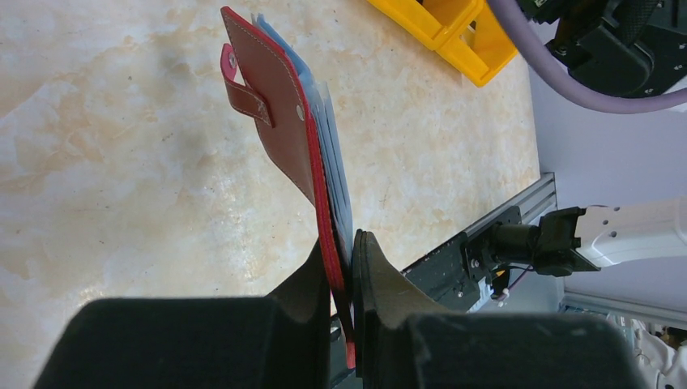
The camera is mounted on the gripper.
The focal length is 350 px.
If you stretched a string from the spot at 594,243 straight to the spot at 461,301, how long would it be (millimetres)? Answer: 186
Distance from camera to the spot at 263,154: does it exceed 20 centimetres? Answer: Yes
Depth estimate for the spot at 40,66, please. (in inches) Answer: 8.1
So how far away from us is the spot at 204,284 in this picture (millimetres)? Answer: 271
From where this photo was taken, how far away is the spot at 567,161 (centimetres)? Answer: 74.0
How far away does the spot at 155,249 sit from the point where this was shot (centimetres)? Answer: 24.8
